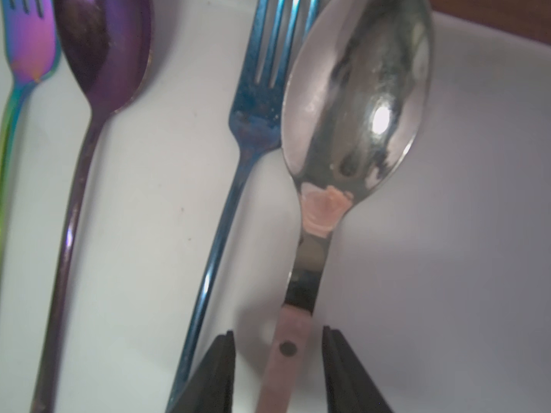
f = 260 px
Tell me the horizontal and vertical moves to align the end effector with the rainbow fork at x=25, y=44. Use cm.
left 9.5 cm / up 9.4 cm
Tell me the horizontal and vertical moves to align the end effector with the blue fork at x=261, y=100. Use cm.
left 0.3 cm / up 7.7 cm
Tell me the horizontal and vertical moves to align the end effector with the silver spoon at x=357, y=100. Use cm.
right 2.7 cm / up 7.8 cm
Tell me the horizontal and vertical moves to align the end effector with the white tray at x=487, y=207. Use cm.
right 7.5 cm / up 4.6 cm
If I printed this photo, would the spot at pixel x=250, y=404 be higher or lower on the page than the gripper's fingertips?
lower
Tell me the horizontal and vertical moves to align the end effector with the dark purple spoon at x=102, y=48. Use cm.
left 5.8 cm / up 9.2 cm
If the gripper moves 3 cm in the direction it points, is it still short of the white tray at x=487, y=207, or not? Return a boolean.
false
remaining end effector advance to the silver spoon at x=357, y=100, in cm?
2.1 cm
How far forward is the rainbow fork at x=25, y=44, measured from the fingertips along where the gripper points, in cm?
5.0 cm
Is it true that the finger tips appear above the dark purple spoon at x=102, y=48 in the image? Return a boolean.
false
